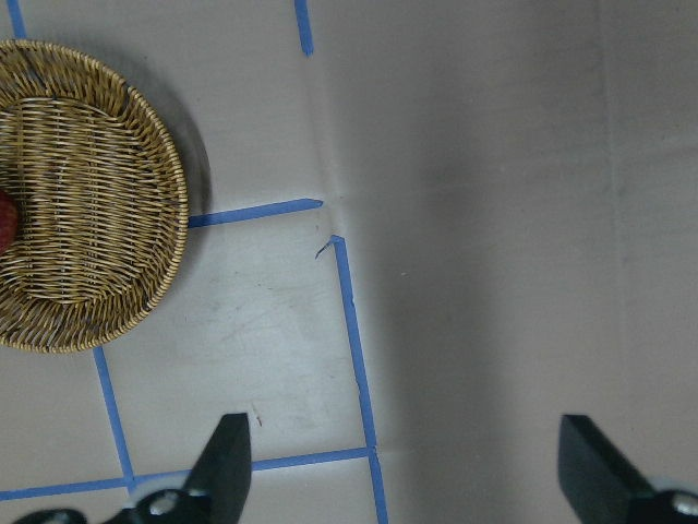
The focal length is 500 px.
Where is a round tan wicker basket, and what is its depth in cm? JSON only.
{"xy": [93, 177], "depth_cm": 43.4}
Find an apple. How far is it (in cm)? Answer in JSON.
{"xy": [8, 210], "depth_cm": 41.2}
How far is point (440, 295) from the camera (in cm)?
44.7
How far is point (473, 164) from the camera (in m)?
0.428
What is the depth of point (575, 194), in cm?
43.0
